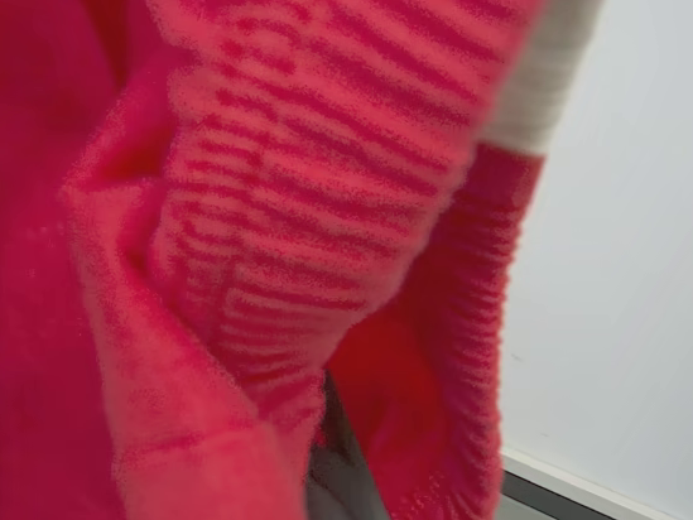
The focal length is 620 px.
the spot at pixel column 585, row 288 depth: 25.2 in
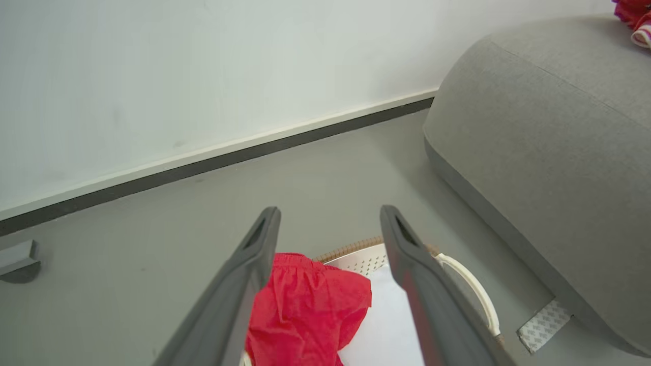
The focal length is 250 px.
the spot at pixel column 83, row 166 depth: 20.3 in
